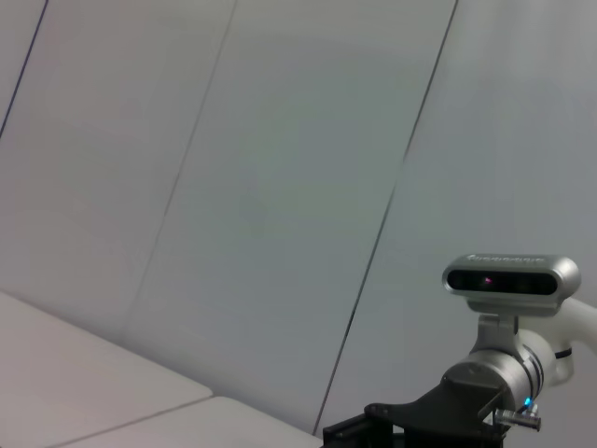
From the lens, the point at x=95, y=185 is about 1.022 metres away.
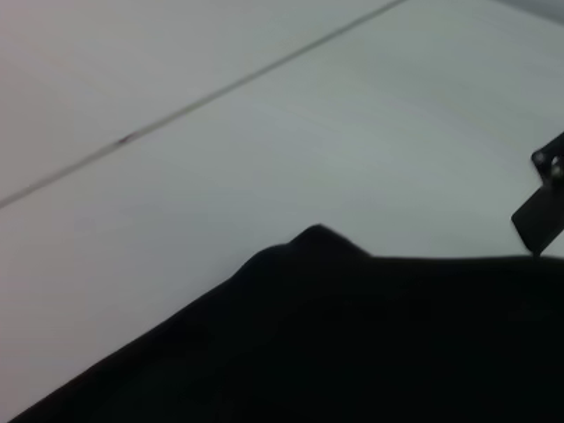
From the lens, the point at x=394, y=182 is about 0.497 metres away.
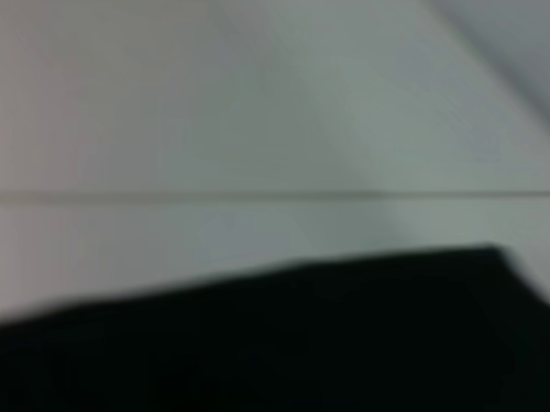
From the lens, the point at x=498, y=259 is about 0.611 metres away.
